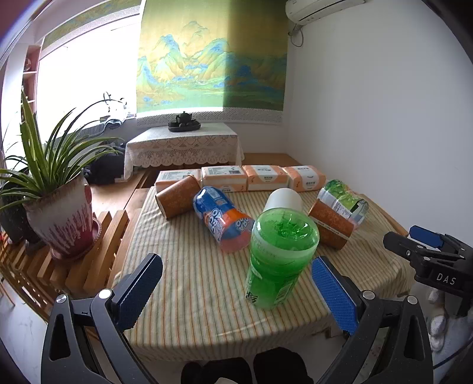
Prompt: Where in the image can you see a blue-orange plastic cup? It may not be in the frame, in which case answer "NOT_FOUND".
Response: [222, 220]

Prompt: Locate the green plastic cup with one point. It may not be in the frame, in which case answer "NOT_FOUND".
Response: [281, 257]

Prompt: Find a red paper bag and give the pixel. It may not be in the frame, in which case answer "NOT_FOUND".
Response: NOT_FOUND

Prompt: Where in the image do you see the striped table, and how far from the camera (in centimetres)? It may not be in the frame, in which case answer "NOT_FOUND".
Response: [189, 284], 23 cm

